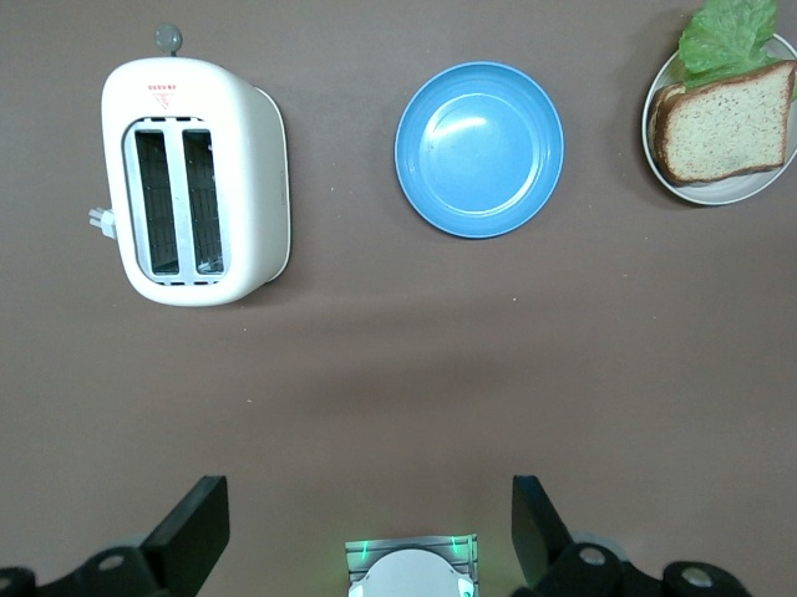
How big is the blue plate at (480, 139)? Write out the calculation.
True span: about 19.8 cm
Opposite edges: (479, 62), (479, 236)
Span in the image = 236 - 62 = 174 px
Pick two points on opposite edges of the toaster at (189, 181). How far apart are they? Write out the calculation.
True span: about 21.8 cm
Opposite edges: (189, 59), (189, 305)
Span in the image = 305 - 59 = 246 px
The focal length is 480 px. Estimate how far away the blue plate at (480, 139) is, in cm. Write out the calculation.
Distance from the camera = focal length * true span / span in the image = 480 * 19.8 / 174 = 54.6 cm
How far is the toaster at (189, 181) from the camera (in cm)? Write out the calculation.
Distance from the camera = focal length * true span / span in the image = 480 * 21.8 / 246 = 42.5 cm
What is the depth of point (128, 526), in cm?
70.1
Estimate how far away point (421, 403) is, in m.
0.665
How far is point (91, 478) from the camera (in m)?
0.681
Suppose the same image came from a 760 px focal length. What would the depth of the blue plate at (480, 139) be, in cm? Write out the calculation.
Distance from the camera = focal length * true span / span in the image = 760 * 19.8 / 174 = 86.5 cm
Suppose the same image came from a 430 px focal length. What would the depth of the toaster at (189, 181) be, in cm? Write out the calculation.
Distance from the camera = focal length * true span / span in the image = 430 * 21.8 / 246 = 38.1 cm
